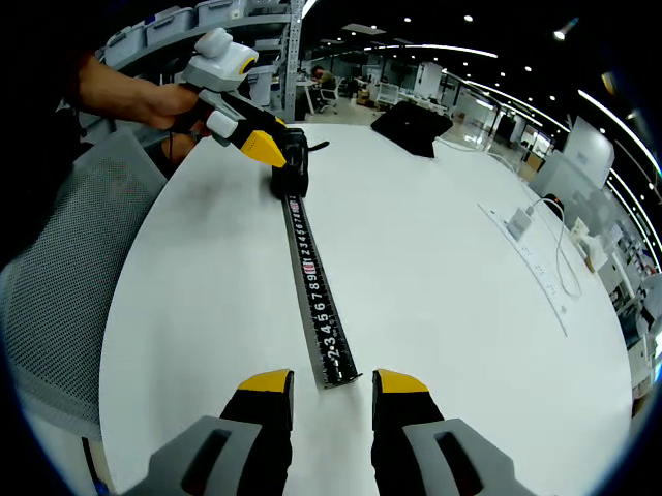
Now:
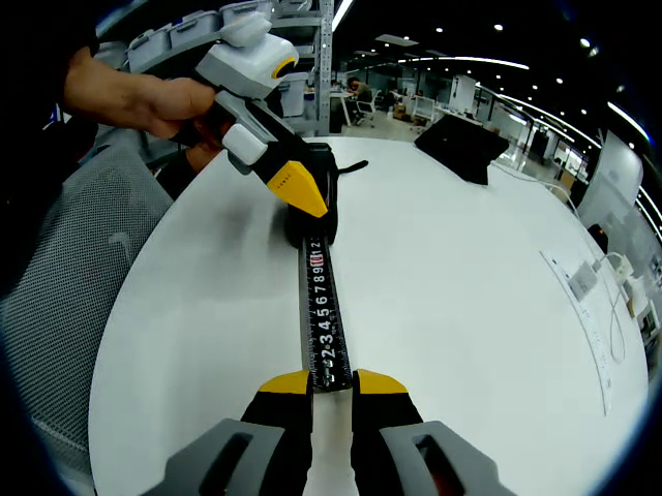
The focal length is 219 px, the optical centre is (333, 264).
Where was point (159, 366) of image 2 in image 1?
[177, 287]
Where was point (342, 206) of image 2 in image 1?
[309, 173]
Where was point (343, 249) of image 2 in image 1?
[312, 200]
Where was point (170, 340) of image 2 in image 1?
[185, 268]
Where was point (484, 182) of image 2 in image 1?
[431, 155]
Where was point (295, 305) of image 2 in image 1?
[280, 232]
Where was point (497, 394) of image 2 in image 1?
[438, 289]
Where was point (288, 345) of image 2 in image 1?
[277, 255]
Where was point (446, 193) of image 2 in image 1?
[394, 164]
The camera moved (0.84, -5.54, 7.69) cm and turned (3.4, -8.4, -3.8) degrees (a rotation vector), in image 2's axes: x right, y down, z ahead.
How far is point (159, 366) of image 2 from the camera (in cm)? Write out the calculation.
Match in image 1: (177, 287)
Lens distortion: too large to triangulate
Depth ~ 11.7 cm
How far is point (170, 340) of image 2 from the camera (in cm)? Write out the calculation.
Match in image 1: (185, 268)
Lens distortion: too large to triangulate
Depth ~ 13.4 cm
